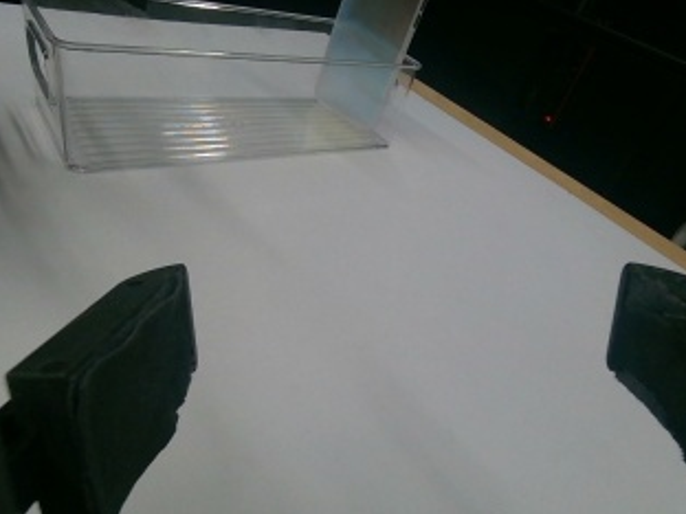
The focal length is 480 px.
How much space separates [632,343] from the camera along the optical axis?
0.08 meters

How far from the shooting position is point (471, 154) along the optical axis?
46.0cm

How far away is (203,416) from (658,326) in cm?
15.8

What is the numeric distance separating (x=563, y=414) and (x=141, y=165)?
27.7cm

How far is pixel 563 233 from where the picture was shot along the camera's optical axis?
0.38 metres

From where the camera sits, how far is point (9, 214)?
23.9 centimetres

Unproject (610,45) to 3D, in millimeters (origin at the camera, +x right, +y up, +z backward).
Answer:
(566, 449, -984)

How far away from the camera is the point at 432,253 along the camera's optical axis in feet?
1.02

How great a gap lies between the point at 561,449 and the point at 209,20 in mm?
377

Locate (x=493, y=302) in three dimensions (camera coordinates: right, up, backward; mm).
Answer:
(92, -27, -288)

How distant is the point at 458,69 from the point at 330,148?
54.83 inches

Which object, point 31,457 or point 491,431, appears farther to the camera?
point 491,431

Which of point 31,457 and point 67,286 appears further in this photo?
point 67,286

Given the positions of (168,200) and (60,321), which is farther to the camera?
(168,200)

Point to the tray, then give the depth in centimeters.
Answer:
(212,113), 35.6 centimeters

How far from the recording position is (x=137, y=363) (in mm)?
70

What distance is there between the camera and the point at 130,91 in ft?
0.94

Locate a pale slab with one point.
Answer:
(370,47)

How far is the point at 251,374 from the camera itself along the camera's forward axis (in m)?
0.20
